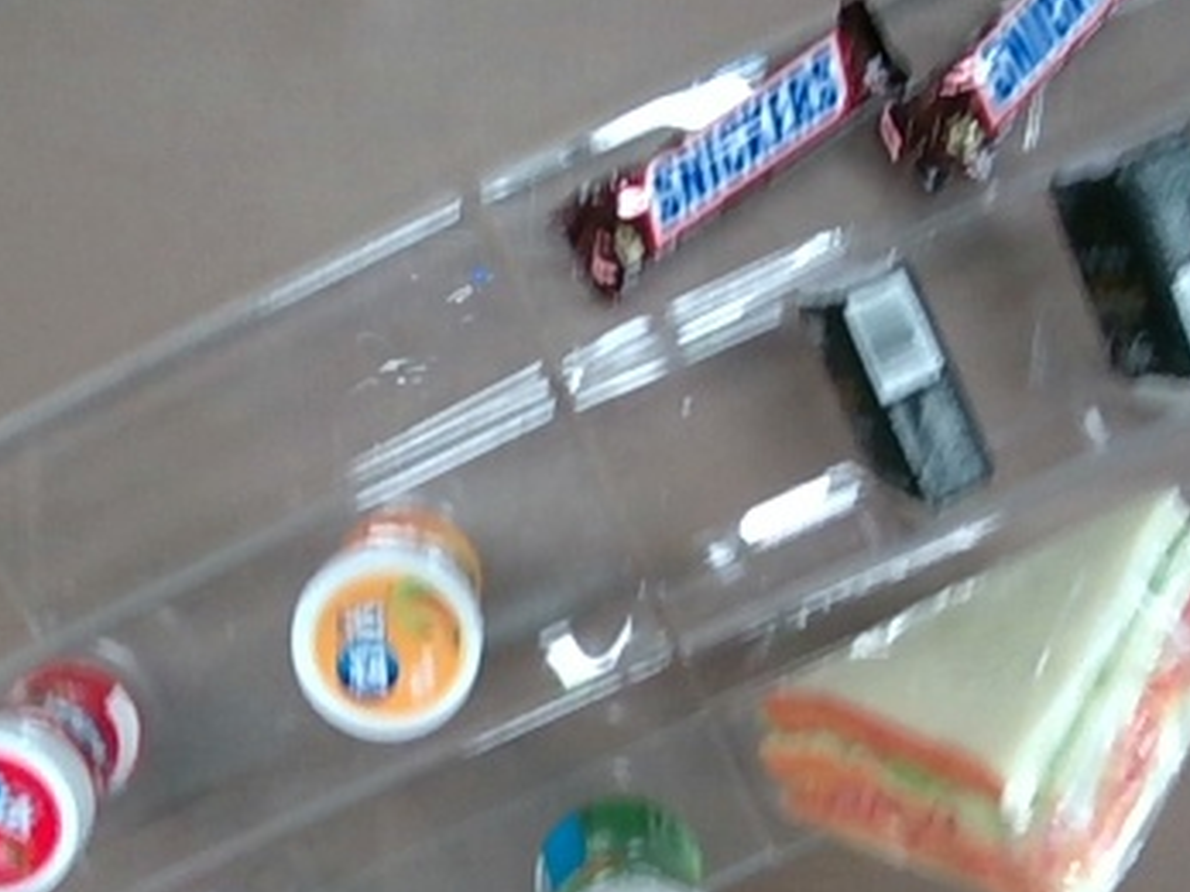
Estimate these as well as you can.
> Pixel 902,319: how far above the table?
13.9 cm.
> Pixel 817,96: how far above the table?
4.5 cm.
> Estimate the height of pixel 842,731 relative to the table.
19.0 cm.
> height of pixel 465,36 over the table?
0.0 cm.
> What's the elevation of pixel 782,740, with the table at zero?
16.1 cm.
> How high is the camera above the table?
54.0 cm.
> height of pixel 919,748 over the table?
22.1 cm.
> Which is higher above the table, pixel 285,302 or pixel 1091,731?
Pixel 1091,731.
